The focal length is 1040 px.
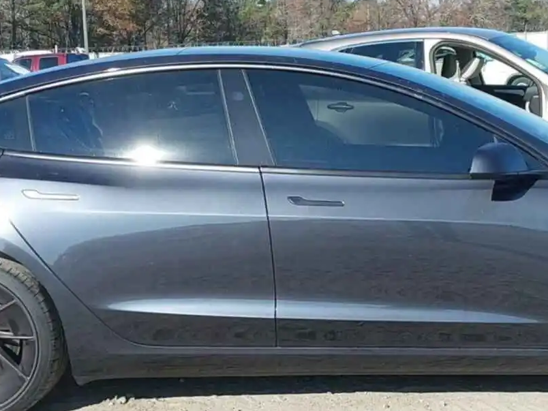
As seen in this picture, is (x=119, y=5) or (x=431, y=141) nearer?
(x=431, y=141)

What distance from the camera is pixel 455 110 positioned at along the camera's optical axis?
4.53 metres

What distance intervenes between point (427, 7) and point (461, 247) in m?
64.0

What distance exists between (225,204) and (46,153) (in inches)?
34.7

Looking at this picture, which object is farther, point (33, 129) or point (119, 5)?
point (119, 5)

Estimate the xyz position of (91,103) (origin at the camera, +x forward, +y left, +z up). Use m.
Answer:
(4.76, 0.81, 0.45)

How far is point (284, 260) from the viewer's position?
4.38 meters

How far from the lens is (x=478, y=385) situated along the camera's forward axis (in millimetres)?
4788

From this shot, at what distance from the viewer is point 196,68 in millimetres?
4698

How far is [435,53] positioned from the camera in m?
9.85

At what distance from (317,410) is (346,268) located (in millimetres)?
723

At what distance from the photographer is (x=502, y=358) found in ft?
14.2

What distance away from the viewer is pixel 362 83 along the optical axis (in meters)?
4.60

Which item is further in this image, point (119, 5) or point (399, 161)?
point (119, 5)

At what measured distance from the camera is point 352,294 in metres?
4.37

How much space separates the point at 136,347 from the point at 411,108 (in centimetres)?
159

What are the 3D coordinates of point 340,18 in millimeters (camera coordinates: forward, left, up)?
(62211, -3992, 11087)

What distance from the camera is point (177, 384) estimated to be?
5080 mm

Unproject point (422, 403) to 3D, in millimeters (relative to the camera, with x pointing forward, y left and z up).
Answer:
(4624, -676, -900)

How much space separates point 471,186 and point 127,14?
2527 inches

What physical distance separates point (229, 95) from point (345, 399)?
148cm
